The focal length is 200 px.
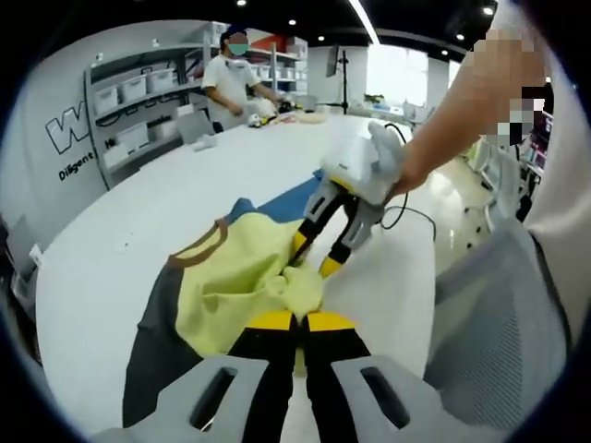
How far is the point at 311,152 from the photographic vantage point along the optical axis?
0.712 metres

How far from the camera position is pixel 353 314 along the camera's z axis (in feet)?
0.754

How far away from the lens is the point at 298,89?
3957mm

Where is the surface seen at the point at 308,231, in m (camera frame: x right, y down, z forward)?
(0.013, 0.013, 0.262)

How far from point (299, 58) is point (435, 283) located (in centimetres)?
502.0

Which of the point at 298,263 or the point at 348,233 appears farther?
the point at 298,263

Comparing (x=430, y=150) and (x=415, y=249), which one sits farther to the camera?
(x=415, y=249)

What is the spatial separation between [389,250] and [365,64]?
5675mm

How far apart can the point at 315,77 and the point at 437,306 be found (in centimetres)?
562.2

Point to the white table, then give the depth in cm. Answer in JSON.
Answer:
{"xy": [138, 211], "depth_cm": 43.4}

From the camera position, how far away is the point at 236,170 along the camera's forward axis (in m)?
0.601

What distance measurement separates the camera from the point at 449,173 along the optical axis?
2.741m

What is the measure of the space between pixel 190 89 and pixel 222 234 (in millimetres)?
3009

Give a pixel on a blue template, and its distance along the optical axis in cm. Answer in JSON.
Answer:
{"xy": [285, 198], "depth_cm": 45.0}

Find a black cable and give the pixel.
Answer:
(403, 208)

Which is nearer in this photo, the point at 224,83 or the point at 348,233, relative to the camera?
the point at 348,233

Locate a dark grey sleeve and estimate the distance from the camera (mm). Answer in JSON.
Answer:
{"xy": [158, 333], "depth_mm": 188}

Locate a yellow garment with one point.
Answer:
(230, 276)

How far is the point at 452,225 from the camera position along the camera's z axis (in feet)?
5.299

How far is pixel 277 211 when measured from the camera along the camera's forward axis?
41.1cm

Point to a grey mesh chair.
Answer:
(499, 314)

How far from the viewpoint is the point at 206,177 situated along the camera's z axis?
573mm

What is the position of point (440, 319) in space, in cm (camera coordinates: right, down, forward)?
(21.1, 14.7, 20.9)
